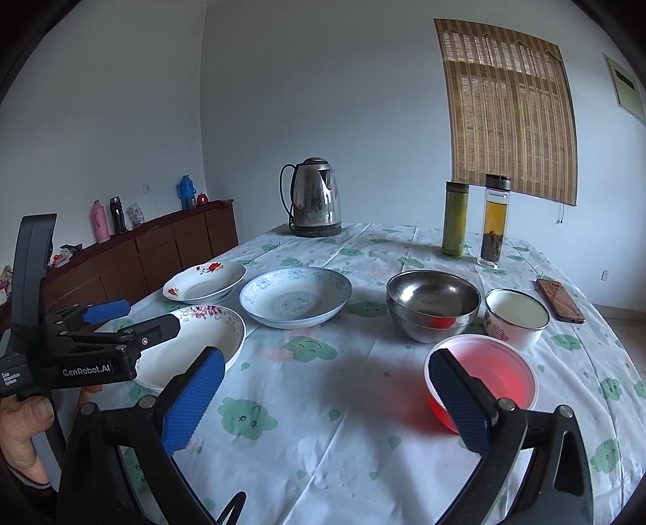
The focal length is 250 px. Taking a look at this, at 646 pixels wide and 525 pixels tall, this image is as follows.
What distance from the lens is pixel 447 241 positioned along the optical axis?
0.582 metres

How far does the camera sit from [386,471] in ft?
0.500

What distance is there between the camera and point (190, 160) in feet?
7.569

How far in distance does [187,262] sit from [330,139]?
66.84 inches

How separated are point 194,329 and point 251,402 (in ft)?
0.558

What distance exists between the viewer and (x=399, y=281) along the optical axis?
0.349 m

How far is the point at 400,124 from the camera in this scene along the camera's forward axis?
158.6 centimetres

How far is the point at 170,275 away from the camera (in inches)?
75.32

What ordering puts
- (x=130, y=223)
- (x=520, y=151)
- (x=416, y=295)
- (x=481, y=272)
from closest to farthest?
(x=416, y=295)
(x=481, y=272)
(x=520, y=151)
(x=130, y=223)

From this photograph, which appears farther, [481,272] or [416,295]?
[481,272]

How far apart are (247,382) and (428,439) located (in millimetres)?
199

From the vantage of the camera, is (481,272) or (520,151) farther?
(520,151)

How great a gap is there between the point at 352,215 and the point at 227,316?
73.55 inches

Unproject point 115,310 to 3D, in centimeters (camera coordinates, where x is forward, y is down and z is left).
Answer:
(19.0, 3.4, 22.1)

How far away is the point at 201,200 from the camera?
2320 mm

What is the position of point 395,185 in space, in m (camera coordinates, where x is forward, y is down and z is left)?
(1.817, -0.733, -0.554)

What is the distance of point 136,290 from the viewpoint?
1589 millimetres
